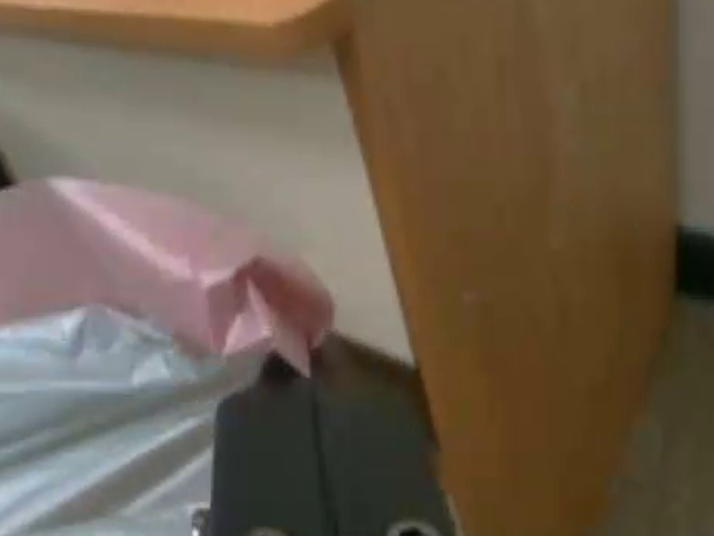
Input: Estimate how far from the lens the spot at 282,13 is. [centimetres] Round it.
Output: 27 centimetres
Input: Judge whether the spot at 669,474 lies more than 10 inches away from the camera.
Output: yep
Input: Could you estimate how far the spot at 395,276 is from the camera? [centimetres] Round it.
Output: 36 centimetres
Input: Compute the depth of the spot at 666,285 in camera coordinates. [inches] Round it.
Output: 27 inches
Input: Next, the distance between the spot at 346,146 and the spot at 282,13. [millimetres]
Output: 58 millimetres
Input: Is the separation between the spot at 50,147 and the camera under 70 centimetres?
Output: yep
